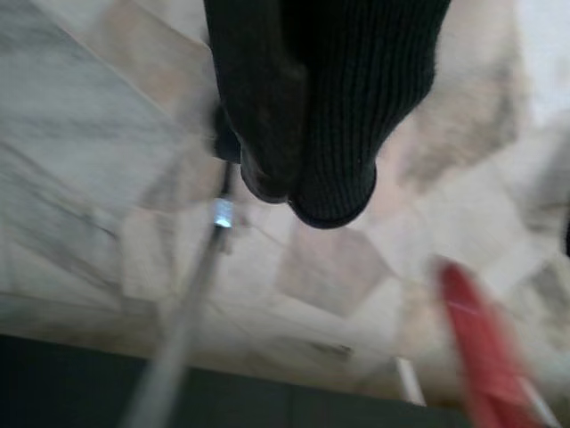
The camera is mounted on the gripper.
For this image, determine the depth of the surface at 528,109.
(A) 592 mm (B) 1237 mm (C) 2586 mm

(A) 592 mm

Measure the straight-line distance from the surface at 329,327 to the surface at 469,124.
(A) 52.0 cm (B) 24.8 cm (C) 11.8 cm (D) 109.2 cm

(A) 52.0 cm

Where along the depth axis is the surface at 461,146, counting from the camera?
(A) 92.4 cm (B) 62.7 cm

(B) 62.7 cm

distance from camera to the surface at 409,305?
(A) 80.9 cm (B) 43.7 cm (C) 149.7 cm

(A) 80.9 cm

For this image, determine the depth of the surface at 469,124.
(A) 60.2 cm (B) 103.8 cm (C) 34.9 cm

(A) 60.2 cm

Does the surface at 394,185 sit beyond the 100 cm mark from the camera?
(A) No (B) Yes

(A) No

